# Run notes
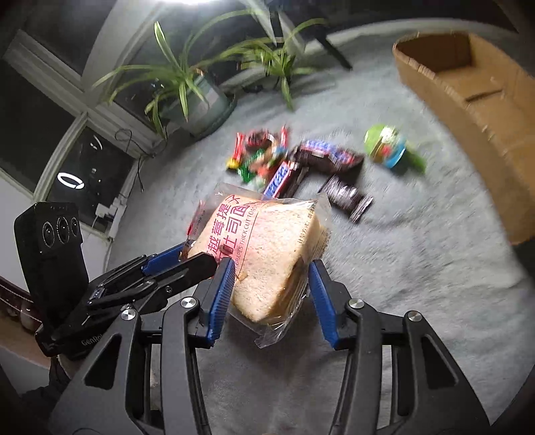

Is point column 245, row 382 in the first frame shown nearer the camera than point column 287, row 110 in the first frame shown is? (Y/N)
Y
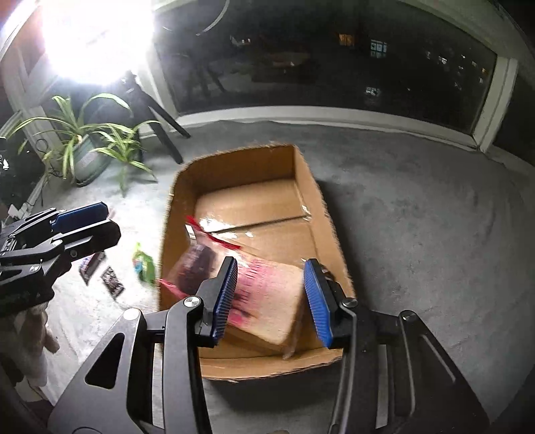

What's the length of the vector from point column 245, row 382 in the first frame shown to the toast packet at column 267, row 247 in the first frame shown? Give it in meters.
0.165
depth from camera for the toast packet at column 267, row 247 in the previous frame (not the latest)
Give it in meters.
0.127
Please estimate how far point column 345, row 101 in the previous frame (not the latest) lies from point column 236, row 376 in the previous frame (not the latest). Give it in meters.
0.378
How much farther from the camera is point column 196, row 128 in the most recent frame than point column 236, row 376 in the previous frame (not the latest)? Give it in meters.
0.279
